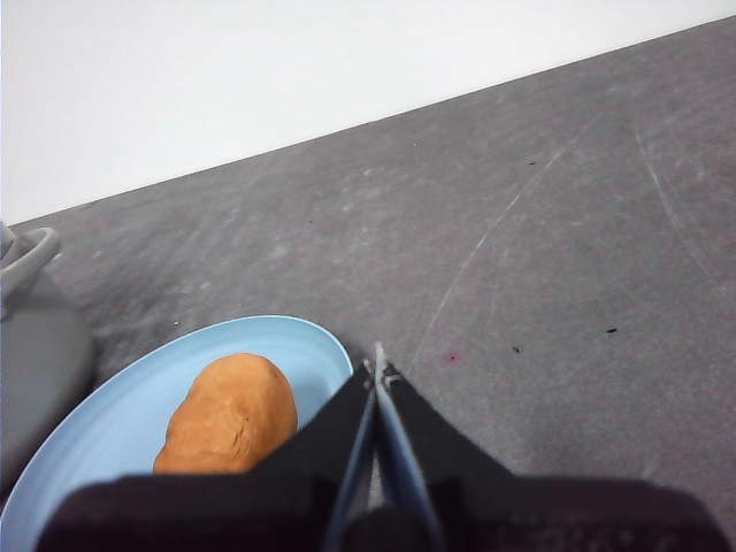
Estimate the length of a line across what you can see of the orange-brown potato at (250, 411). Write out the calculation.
Real size ≈ 6.0 cm
Endpoints: (174, 413), (296, 411)
Apparent size = √((296 - 174)² + (413 - 411)²) = 122 px
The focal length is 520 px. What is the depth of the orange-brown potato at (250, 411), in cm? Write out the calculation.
Distance = focal length × real size / apparent size = 520 × 6.0 / 122 = 25.6 cm
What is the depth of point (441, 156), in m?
0.572
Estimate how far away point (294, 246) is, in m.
0.497
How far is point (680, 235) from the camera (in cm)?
34.2
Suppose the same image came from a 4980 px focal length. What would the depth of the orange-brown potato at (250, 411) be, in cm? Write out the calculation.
Distance = focal length × real size / apparent size = 4980 × 6.0 / 122 = 244.9 cm
